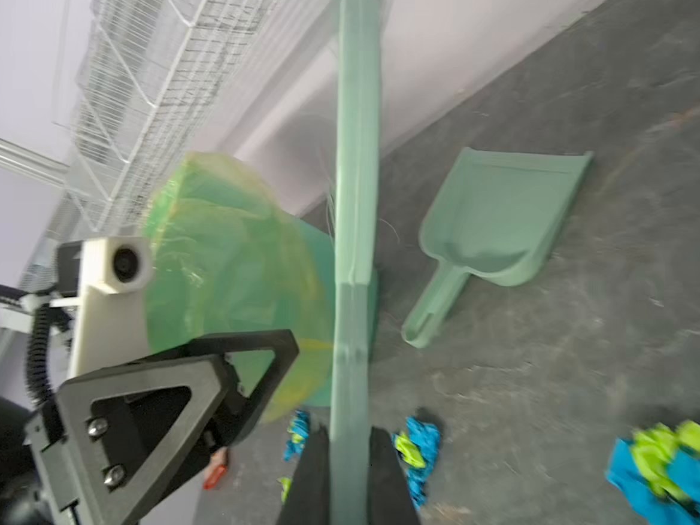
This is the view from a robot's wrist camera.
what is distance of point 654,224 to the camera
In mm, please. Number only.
277
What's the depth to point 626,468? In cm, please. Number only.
23.7
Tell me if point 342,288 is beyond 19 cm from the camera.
No
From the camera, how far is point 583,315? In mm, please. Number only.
299
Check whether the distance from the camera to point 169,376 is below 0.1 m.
No
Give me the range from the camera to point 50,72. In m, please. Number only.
0.597
